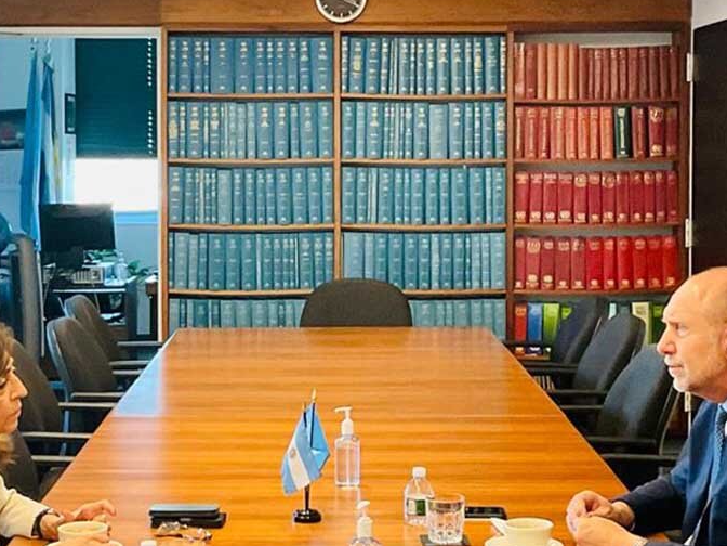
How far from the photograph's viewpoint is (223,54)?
23.0 feet

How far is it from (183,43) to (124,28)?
0.40 meters

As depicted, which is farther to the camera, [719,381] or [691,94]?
[691,94]

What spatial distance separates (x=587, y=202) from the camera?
7.13 metres

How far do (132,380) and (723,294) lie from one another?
136 inches

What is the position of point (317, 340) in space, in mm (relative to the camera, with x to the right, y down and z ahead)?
(-186, 274, 5487)

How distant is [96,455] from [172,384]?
1.06m

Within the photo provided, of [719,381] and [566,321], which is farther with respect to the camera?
[566,321]

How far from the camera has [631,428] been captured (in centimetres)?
396

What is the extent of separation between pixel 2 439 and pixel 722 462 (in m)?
1.45

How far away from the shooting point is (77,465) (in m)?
3.24

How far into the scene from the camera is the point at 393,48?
7.00m

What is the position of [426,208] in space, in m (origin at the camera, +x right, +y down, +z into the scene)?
(0.33, -0.34, 7.11)

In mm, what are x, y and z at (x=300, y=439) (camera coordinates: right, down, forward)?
(-128, 336, 2735)

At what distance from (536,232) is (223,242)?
167 cm

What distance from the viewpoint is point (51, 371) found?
9568 mm

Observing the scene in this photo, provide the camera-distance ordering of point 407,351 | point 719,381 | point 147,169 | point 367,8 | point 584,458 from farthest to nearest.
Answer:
point 147,169 → point 367,8 → point 407,351 → point 584,458 → point 719,381

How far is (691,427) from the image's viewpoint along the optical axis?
289cm

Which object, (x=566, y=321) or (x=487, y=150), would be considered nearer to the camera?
(x=566, y=321)

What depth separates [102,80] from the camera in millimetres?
11311

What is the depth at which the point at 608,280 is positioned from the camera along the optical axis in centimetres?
715

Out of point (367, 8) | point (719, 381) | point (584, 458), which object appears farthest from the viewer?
point (367, 8)

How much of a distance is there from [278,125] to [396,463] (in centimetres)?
404
